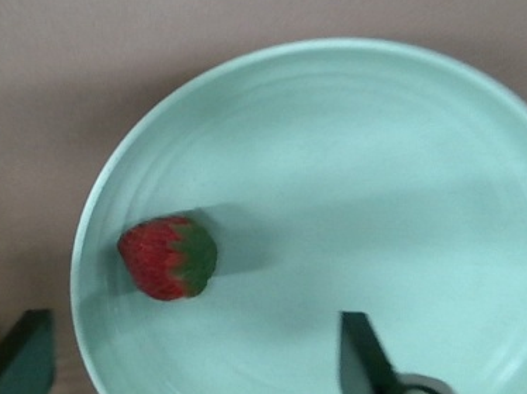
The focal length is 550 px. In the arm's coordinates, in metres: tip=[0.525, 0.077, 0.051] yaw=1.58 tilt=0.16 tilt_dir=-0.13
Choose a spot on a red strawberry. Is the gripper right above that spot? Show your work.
Red strawberry: at (168, 253)
Going straight down, the gripper lands at: (205, 265)
Gap right in the image ≈ -0.014 m
Gap up in the image ≈ 0.006 m
Image right, in the arm's axes = (cos(yaw), sin(yaw)) = (cos(1.58), sin(1.58)) = (-0.009, 1.000)
Image up, in the arm's axes = (-sin(yaw), cos(yaw)) = (-1.000, -0.009)
Move = gap right * image right + gap up * image up = -0.014 * (-0.009, 1.000) + 0.006 * (-1.000, -0.009) = (-0.006, -0.014) m
New position = tip + move = (0.525, 0.077) + (-0.006, -0.014) = (0.519, 0.063) m
Length of the move = sqrt((-0.006)^2 + (-0.014)^2) = 0.015 m
Lined up (within 0.02 m)? 0.015 < 0.02, so yes
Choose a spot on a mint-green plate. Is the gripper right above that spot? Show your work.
Mint-green plate: at (369, 176)
Going straight down, the gripper lands at: (205, 265)
Gap right in the image ≈ 0.064 m
Gap up in the image ≈ 0.025 m
Image right, in the arm's axes = (cos(yaw), sin(yaw)) = (cos(1.58), sin(1.58)) = (-0.009, 1.000)
Image up, in the arm's axes = (-sin(yaw), cos(yaw)) = (-1.000, -0.009)
Move = gap right * image right + gap up * image up = 0.064 * (-0.009, 1.000) + 0.025 * (-1.000, -0.009) = (-0.026, 0.064) m
New position = tip + move = (0.525, 0.077) + (-0.026, 0.064) = (0.499, 0.141) m
Length of the move = sqrt((-0.026)^2 + 0.064^2) = 0.069 m
Lined up (within 0.02 m)? 0.069 >= 0.02, so no
